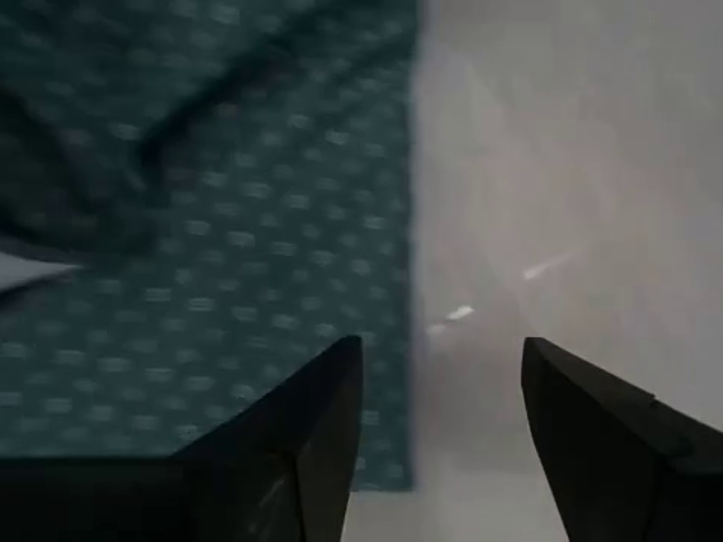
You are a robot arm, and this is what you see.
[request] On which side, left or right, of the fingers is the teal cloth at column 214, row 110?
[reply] Left for the teal cloth at column 214, row 110.
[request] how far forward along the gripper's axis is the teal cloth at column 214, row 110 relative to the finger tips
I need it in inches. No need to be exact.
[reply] The teal cloth at column 214, row 110: 2 inches.
